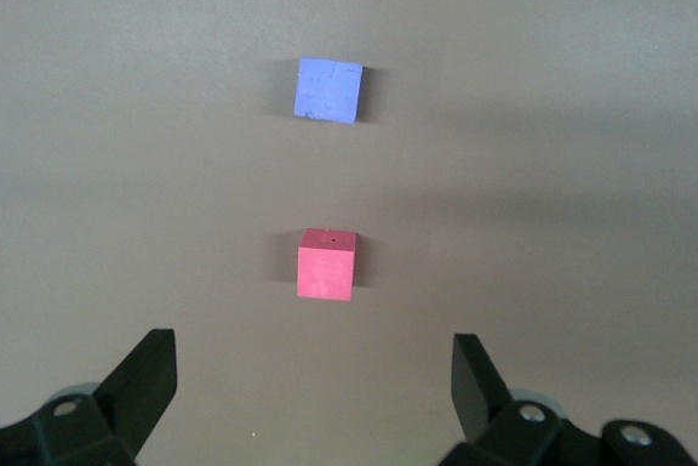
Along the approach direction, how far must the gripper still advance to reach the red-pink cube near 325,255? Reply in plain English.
Ignoring sideways offset, the red-pink cube near 325,255 is ahead of the fingertips along the gripper's axis by 34.0 cm.
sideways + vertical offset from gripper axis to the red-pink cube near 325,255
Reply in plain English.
To line the gripper up with the red-pink cube near 325,255 in its own frame, it should move 1.1 cm to the left and 4.6 cm down.
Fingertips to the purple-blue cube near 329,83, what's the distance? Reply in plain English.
Distance from the claw tips to the purple-blue cube near 329,83 is estimated at 33.9 cm.
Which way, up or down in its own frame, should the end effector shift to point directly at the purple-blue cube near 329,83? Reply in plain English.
For pointing at the purple-blue cube near 329,83, the required vertical shift in the tool frame is up.
